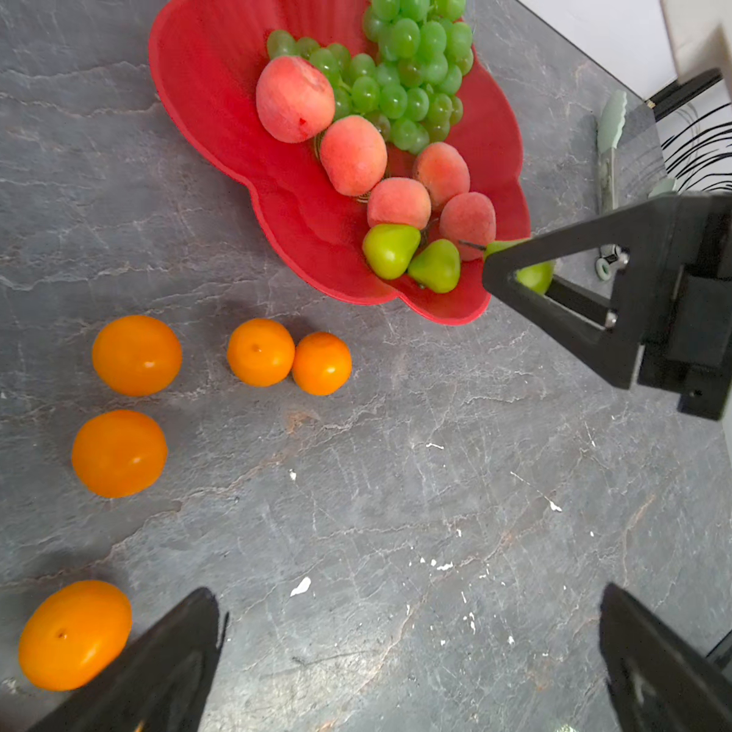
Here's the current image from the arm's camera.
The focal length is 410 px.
(1) Estimate the green pear at (433, 270)'s real width, not how big it looks in the image. Roughly is fine.
Solution: 30 millimetres
(2) In this picture, how far from the camera is the green pear at (433, 270)? Roughly is fine.
Solution: 251 millimetres
